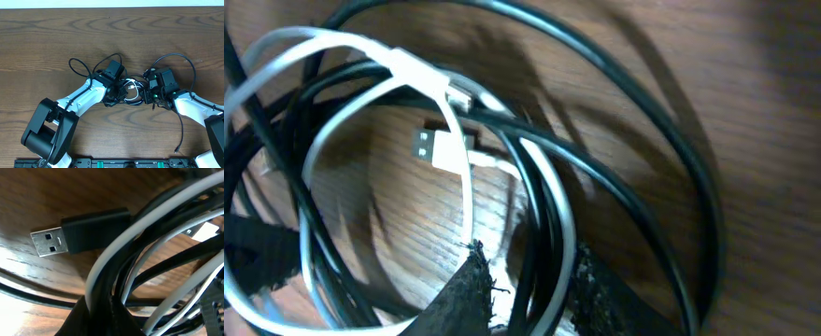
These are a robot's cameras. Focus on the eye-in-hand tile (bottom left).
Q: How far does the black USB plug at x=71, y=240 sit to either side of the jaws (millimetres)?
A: left by 12
